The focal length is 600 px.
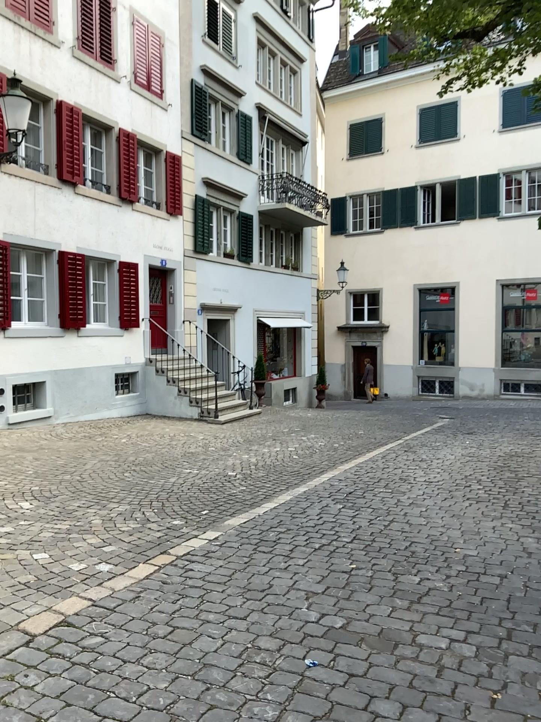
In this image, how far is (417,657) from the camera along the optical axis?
8.91 feet

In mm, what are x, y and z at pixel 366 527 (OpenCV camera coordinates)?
(735, 1307, 4656)

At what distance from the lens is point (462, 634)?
9.61 feet

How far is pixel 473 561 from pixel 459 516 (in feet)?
3.35

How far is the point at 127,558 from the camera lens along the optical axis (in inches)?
155

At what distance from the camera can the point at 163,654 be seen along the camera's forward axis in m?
2.74

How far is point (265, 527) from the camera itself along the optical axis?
4656 millimetres

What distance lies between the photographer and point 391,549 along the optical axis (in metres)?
4.15

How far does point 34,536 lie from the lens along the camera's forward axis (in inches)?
168

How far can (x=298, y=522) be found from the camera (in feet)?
15.8

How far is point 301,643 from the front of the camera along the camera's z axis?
2.84 meters

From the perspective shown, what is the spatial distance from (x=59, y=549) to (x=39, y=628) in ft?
3.65

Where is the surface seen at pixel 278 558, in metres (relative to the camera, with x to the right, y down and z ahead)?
(0.05, 1.32, 3.98)

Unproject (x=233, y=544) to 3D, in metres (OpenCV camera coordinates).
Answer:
(-0.27, 1.32, 4.26)
